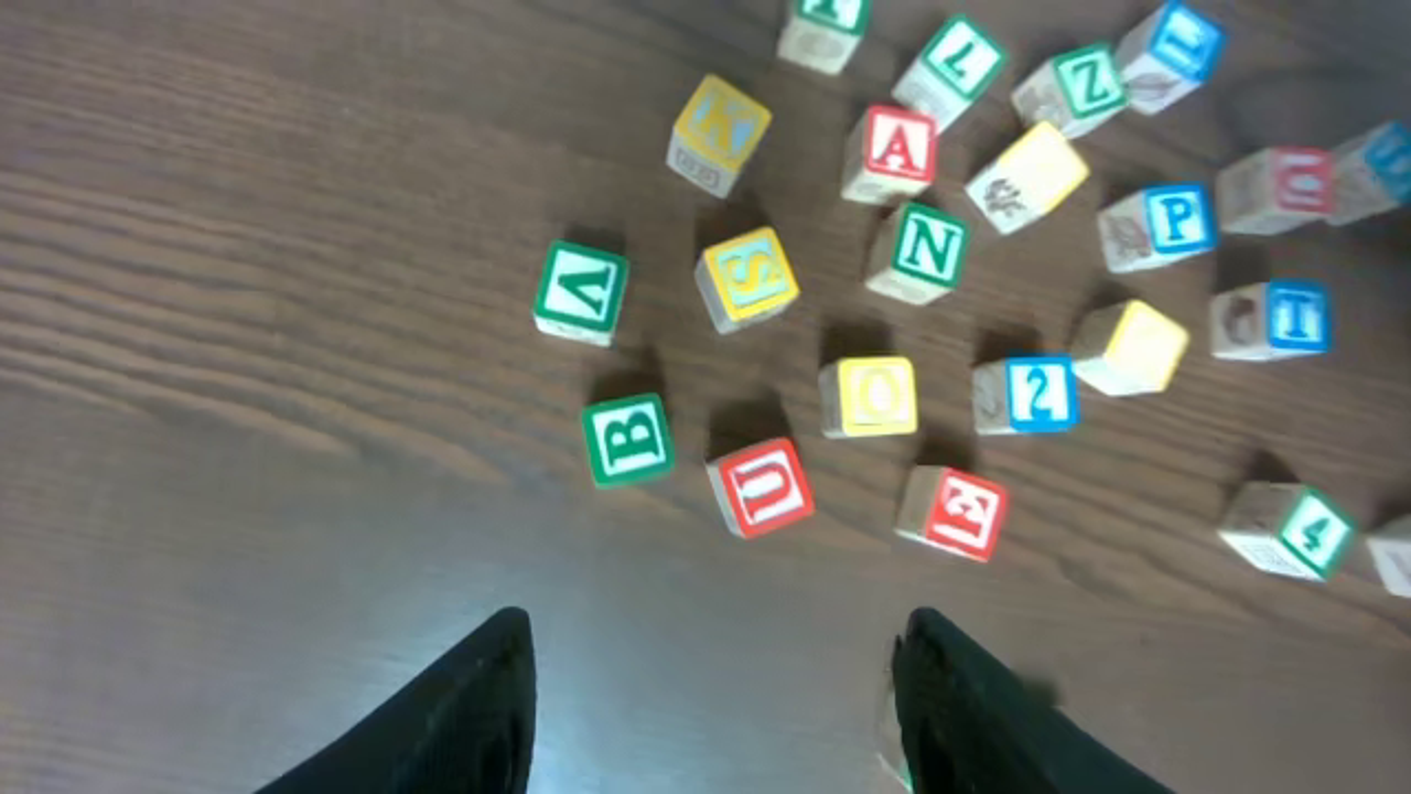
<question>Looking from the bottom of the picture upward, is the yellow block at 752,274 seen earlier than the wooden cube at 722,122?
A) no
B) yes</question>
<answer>B</answer>
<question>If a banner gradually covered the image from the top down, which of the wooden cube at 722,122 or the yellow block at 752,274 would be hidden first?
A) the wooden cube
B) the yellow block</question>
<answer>A</answer>
